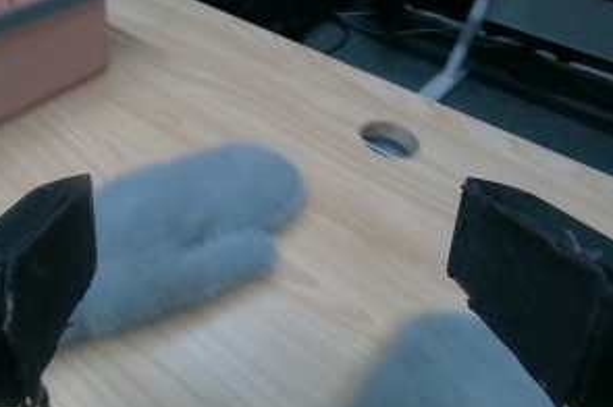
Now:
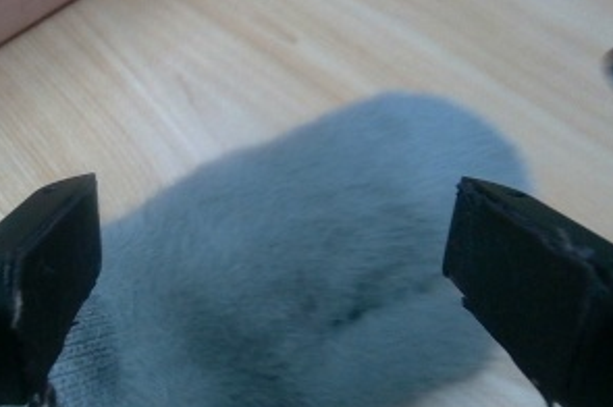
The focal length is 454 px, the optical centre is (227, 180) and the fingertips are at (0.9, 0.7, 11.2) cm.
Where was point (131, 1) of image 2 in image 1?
[80, 102]
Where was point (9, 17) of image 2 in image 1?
[1, 108]
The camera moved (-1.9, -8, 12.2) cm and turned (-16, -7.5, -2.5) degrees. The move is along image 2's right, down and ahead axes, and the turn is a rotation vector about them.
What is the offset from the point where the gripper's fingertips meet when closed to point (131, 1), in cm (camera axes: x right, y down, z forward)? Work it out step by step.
Same point in image 1: (80, 102)
Lens distortion: small
With the camera's turn undone = (80, 102) rotated by (16, 7.5, 2.5) degrees = (140, -39)
Disparity in y = -39 - 1 = -40 px
Pixels from centre = -39 - 180 = -219 px
Depth = (focal length × move down - pixels from centre × move ahead) / disparity = (454 × (-8) - (-219) × 12.2) / (-40) = (-3632 - (-2671.8)) / (-40) = -960.2 / (-40) = 24.0 cm
Right of the camera = (x - centre x) × depth / focal length = (131 - 227) × 24.0 / 454 = -5.1 cm
Down from the camera = (y - centre y) × depth / focal length = (1 - 180) × 24.0 / 454 = -9.5 cm
Offset = (right, down, depth) - fingertips = (-5.1, -9.5, 24.0) - (0.9, 0.7, 11.2) = (-6.0, -10.2, 12.8) cm
Between the fingers? no
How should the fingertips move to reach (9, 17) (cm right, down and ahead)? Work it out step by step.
Same point in image 1: (1, 108)
Lens distortion: small
With the camera's turn undone = (1, 108) rotated by (16, 7.5, 2.5) degrees = (61, -33)
Disparity in x = 61 - 9 = 52 px
Pixels from centre = 61 - 227 = -166 px
Depth = (focal length × move right - pixels from centre × move ahead) / disparity = (454 × (-1.9) - (-166) × 12.2) / 52 = (-862.6 - (-2025.2)) / 52 = 1162.6 / 52 = 22.4 cm
Right of the camera = (x - centre x) × depth / focal length = (9 - 227) × 22.4 / 454 = -10.8 cm
Down from the camera = (y - centre y) × depth / focal length = (17 - 180) × 22.4 / 454 = -8.0 cm
Offset = (right, down, depth) - fingertips = (-10.8, -8.0, 22.4) - (0.9, 0.7, 11.2) = (-11.7, -8.7, 11.2) cm
Between the fingers? no
